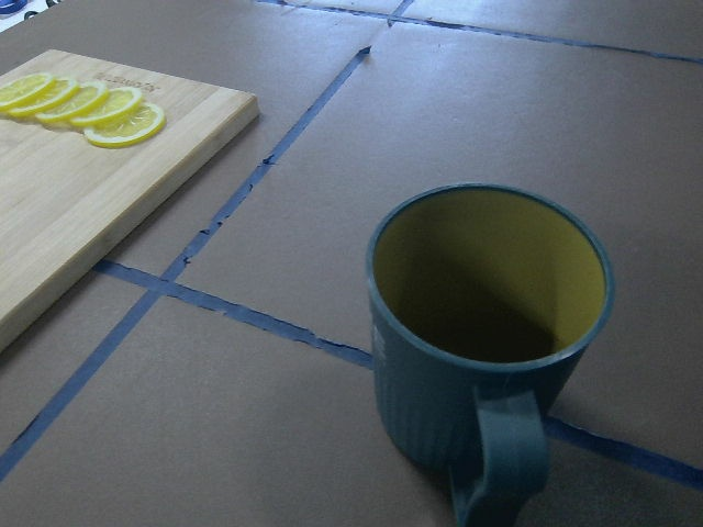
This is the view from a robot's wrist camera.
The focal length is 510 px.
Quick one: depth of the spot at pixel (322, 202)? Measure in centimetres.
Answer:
Roughly 34.3 cm.
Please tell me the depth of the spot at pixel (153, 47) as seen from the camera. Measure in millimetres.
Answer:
Roughly 513 mm.
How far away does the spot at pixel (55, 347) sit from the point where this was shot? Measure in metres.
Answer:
Roughly 0.273 m.
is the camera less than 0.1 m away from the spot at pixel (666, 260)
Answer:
Nope.
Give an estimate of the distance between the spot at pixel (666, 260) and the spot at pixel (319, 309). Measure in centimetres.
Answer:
Roughly 20.2 cm.
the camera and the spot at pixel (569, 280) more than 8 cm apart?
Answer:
Yep.
